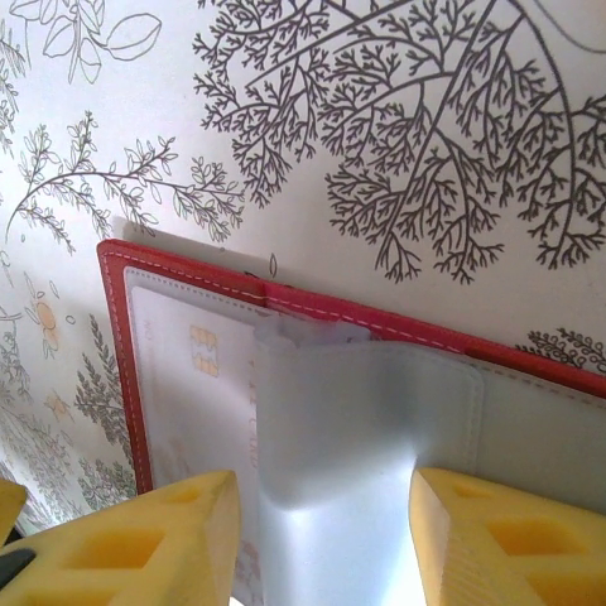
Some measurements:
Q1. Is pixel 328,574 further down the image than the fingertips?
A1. yes

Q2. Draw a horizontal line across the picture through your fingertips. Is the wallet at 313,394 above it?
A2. yes

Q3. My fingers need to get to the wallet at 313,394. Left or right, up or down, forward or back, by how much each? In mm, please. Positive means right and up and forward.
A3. [-3, 19, 5]

